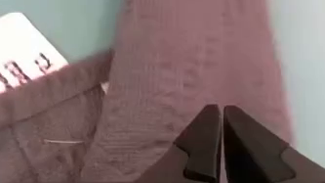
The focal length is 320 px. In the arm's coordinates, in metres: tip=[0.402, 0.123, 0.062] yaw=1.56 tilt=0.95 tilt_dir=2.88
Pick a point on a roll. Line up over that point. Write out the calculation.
Roll: pixel (188, 54)
Spot straight below the gripper: (164, 169)
Gap right in the picture ≈ 0.000 m
Gap up in the picture ≈ 0.051 m
Picture right, in the arm's axes = (cos(yaw), sin(yaw)) = (cos(1.56), sin(1.56)) = (0.011, 1.000)
Picture up, in the arm's axes = (-sin(yaw), cos(yaw)) = (-1.000, 0.011)
Move = gap right · picture right + gap up · picture up = 0.000 · (0.011, 1.000) + 0.051 · (-1.000, 0.011) = (-0.051, 0.001) m
New position = tip + move = (0.402, 0.123) + (-0.051, 0.001) = (0.351, 0.124) m
Length of the move = √((-0.051)² + 0.001²) = 0.051 m
Lined up before the move (within 0.02 m)? 0.051 ≥ 0.02, so no
